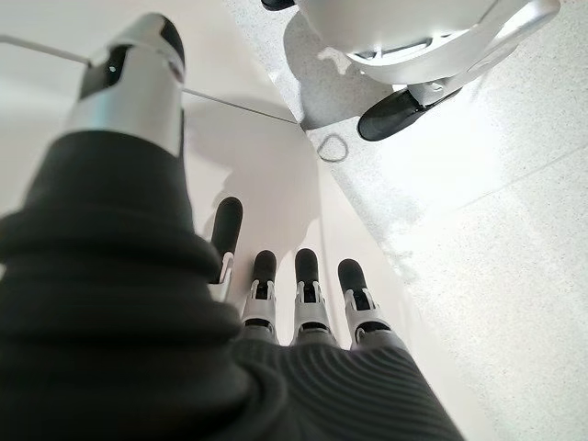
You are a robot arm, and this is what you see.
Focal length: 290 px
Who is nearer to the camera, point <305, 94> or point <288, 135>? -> point <288, 135>
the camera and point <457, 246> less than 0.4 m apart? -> no
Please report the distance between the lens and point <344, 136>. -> roughly 0.604 m
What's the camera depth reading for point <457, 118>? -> roughly 0.530 m
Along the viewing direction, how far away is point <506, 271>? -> roughly 0.545 m
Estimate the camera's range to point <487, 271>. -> roughly 0.555 m
